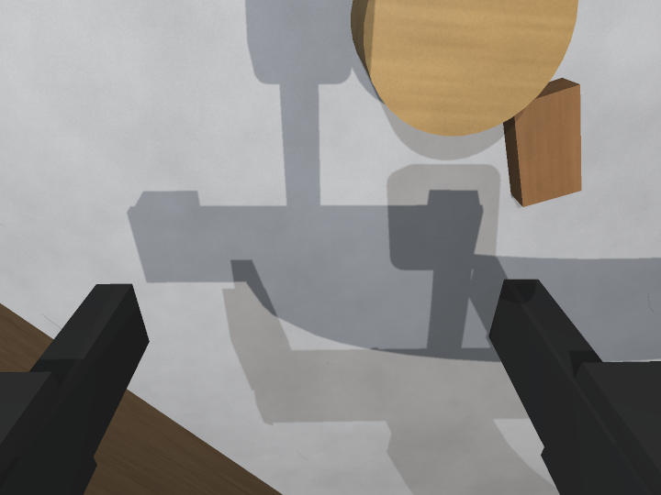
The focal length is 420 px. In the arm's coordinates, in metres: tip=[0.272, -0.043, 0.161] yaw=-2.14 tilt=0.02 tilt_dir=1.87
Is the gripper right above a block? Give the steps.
Block: pixel (545, 145)
Spot straight below the gripper: (321, 182)
Gap right in the picture ~ 0.102 m
Gap up in the picture ~ 0.026 m
Picture right, in the arm's axes = (cos(yaw), sin(yaw)) = (cos(-2.14), sin(-2.14)) = (-0.539, -0.842)
Picture up, in the arm's axes = (-sin(yaw), cos(yaw)) = (0.842, -0.539)
Move = gap right * picture right + gap up * picture up = 0.102 * (-0.539, -0.842) + 0.026 * (0.842, -0.539) = (-0.033, -0.100) m
Goal = tip + move = (0.272, -0.043) + (-0.033, -0.100) = (0.239, -0.143) m
Distance to move = sqrt((-0.033)**2 + (-0.100)**2) = 0.105 m
Lined up (within 0.02 m)? 0.105 >= 0.02, so no
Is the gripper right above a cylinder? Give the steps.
Cylinder: pixel (461, 57)
Spot straight below the gripper: (321, 182)
Gap right in the picture ~ 0.042 m
Gap up in the picture ~ 0.068 m
Picture right, in the arm's axes = (cos(yaw), sin(yaw)) = (cos(-2.14), sin(-2.14)) = (-0.539, -0.842)
Picture up, in the arm's axes = (-sin(yaw), cos(yaw)) = (0.842, -0.539)
Move = gap right * picture right + gap up * picture up = 0.042 * (-0.539, -0.842) + 0.068 * (0.842, -0.539) = (0.035, -0.072) m
Goal = tip + move = (0.272, -0.043) + (0.035, -0.072) = (0.307, -0.115) m
Distance to move = sqrt(0.035**2 + (-0.072)**2) = 0.080 m
Lined up (within 0.02 m)? 0.080 >= 0.02, so no
